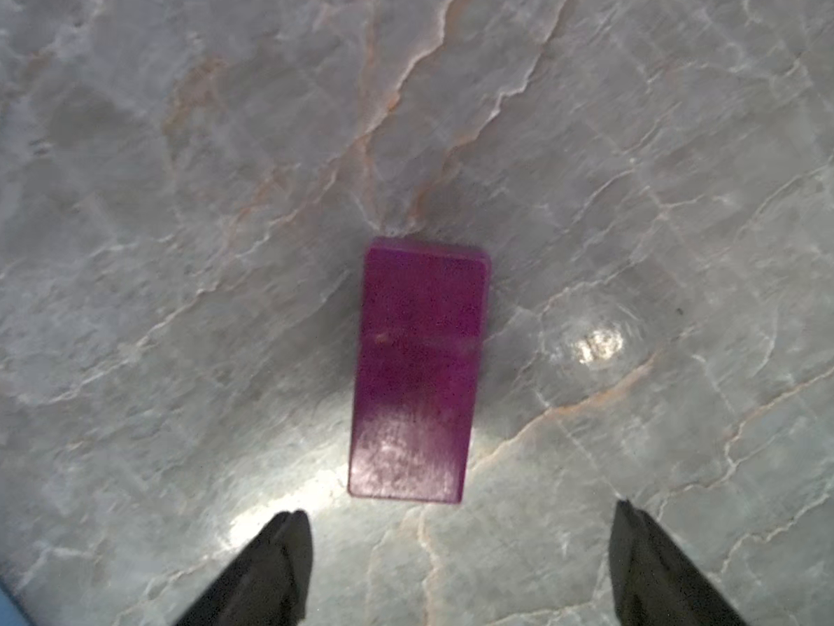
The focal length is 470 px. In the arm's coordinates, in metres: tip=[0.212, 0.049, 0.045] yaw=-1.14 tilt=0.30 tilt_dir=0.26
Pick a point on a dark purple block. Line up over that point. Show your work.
Dark purple block: pixel (415, 368)
Going straight down, the gripper lands at: (452, 480)
Offset right in the picture ~ -0.008 m
Offset up in the picture ~ 0.028 m
Picture right, in the arm's axes = (cos(yaw), sin(yaw)) = (cos(-1.14), sin(-1.14)) = (0.418, -0.909)
Picture up, in the arm's axes = (-sin(yaw), cos(yaw)) = (0.909, 0.418)
Move = offset right * picture right + offset up * picture up = -0.008 * (0.418, -0.909) + 0.028 * (0.909, 0.418) = (0.022, 0.019) m
Goal = tip + move = (0.212, 0.049) + (0.022, 0.019) = (0.234, 0.068) m
Distance to move = sqrt(0.022**2 + 0.019**2) = 0.029 m
Lined up before moving (within 0.02 m)? 0.029 >= 0.02, so no
